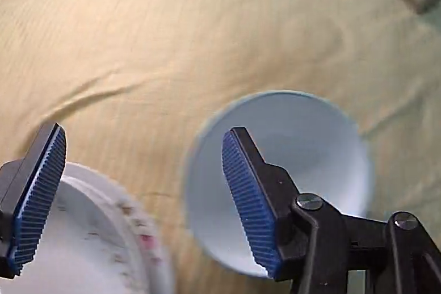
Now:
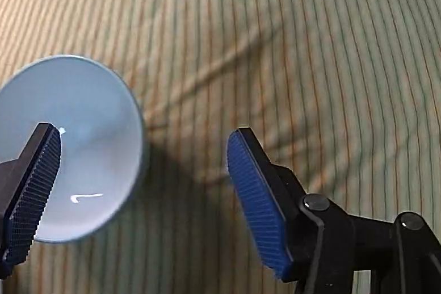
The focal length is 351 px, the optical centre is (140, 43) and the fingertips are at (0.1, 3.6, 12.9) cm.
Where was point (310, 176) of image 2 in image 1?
out of view
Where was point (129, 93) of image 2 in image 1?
[356, 133]
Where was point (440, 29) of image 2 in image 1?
out of view
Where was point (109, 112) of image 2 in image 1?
[327, 150]
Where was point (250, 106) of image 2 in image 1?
[416, 150]
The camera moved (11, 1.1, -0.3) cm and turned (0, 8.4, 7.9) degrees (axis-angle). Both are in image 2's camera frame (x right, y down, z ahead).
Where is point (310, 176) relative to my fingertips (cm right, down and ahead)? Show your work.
Same point in image 1: out of view, so can't triangulate
Estimated depth ~ 18.6 cm
Right of the camera ~ 10.4 cm
Down from the camera ~ 8.2 cm
From the fingertips = (right, down, depth) - fingertips = (10.4, 8.2, 18.6) - (0.1, 3.6, 12.9) = (10.3, 4.6, 5.7) cm
Between the fingers? no
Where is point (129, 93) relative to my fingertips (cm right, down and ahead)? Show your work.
Same point in image 1: (356, 133)
Lens distortion: too large to triangulate
Estimated depth ~ 18.1 cm
Right of the camera = (x - centre x) * depth / focal length = (129 - 140) * 18.1 / 351 = -0.6 cm
Down from the camera = (y - centre y) * depth / focal length = (93 - 43) * 18.1 / 351 = 2.6 cm
From the fingertips = (right, down, depth) - fingertips = (-0.6, 2.6, 18.1) - (0.1, 3.6, 12.9) = (-0.7, -1.0, 5.2) cm
Between the fingers? no
